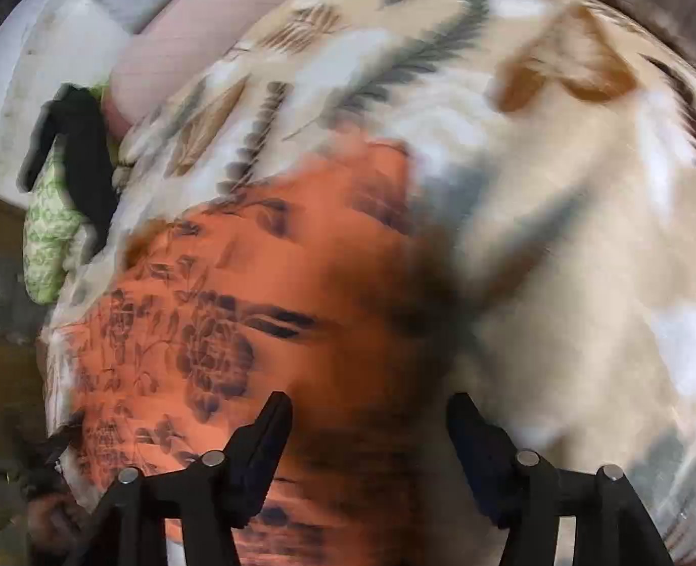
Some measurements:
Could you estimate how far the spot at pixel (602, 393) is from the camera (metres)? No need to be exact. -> 0.08 metres, roughly.
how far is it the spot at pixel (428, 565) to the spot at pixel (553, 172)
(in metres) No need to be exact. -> Roughly 0.19 metres.
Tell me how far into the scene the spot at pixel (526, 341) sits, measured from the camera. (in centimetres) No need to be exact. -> The depth is 11 centimetres.
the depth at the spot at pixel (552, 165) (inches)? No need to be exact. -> Close to 4 inches.
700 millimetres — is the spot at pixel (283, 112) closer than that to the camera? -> Yes
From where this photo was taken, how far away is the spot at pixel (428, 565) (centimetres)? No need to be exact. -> The camera is 9 centimetres from the spot at pixel (428, 565).
